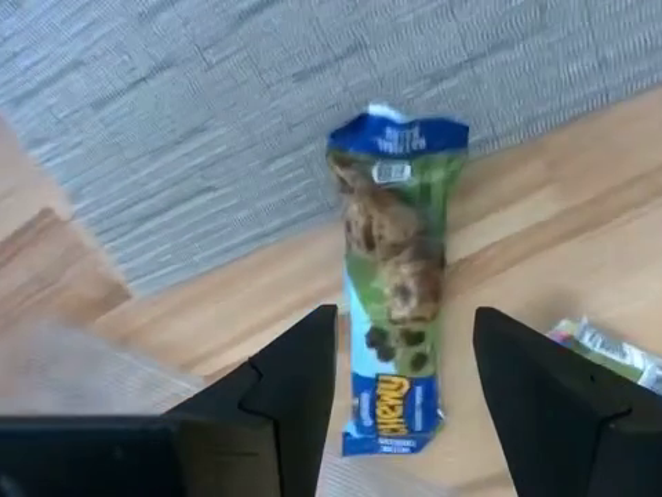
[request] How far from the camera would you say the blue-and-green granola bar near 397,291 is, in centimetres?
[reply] I'd say 13.7 cm.
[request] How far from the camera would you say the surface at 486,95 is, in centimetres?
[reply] I'd say 13.3 cm.
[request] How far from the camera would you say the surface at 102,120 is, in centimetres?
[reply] I'd say 16.2 cm.
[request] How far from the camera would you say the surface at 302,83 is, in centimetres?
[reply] I'd say 14.3 cm.
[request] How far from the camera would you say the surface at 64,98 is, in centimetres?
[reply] I'd say 16.1 cm.
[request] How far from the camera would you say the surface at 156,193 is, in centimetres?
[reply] I'd say 17.2 cm.
